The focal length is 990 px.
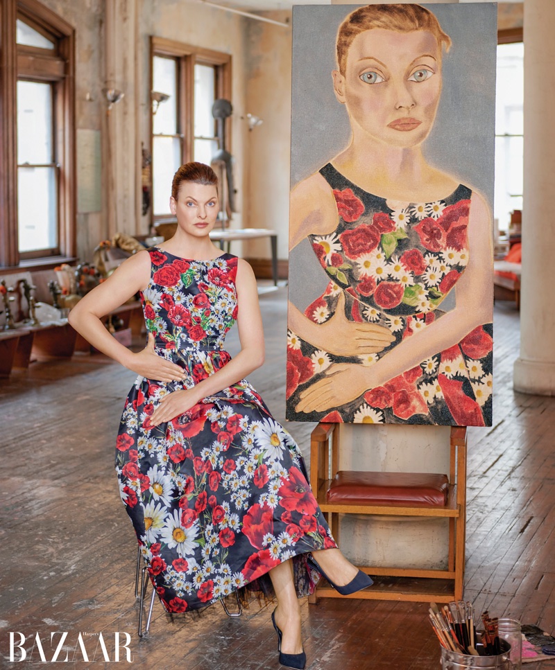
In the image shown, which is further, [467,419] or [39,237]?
[39,237]

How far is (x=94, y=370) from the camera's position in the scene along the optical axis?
8.52 m

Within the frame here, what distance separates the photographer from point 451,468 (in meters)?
3.84

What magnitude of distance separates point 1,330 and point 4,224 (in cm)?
155

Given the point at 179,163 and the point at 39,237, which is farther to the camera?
the point at 179,163

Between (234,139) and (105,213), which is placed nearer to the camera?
(105,213)

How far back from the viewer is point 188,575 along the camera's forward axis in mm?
3084

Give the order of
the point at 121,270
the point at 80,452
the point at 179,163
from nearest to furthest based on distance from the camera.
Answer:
the point at 121,270
the point at 80,452
the point at 179,163

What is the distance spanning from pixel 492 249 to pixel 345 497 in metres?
1.03

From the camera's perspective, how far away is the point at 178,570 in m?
3.08

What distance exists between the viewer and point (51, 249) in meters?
10.6

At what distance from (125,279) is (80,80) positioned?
821 cm

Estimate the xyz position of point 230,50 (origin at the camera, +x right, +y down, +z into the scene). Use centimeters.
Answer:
(-70, -424, 1481)

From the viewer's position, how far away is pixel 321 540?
305 cm

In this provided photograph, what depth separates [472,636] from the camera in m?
2.81

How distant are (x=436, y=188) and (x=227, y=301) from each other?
0.91 meters

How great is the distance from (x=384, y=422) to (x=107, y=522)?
1.59 m

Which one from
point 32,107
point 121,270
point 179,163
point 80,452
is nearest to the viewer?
point 121,270

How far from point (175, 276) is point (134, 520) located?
79cm

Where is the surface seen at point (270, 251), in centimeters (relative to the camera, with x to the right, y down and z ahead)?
(-11, -133, 1588)

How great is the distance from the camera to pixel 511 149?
17016 millimetres

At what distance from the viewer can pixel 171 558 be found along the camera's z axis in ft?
10.1

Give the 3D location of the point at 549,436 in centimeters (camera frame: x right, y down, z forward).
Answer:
(175, 66, 638)
